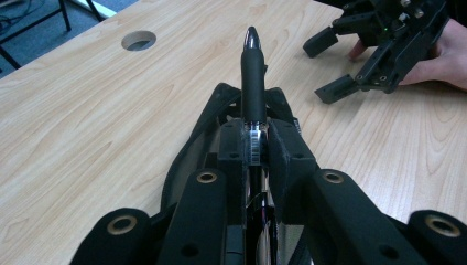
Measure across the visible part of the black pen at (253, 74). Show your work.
Physical size ~ 1.1 cm
Edges: (241, 74), (263, 74)
Size in pixels = 263 - 241 = 22 px
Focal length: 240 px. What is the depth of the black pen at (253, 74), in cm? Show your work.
Depth = focal length * physical size / size in pixels = 240 * 1.1 / 22 = 12.0 cm
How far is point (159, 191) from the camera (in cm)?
21.7
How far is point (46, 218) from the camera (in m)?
0.20
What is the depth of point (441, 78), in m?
0.24
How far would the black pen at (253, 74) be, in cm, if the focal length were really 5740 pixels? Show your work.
Depth = focal length * physical size / size in pixels = 5740 * 1.1 / 22 = 287.0 cm
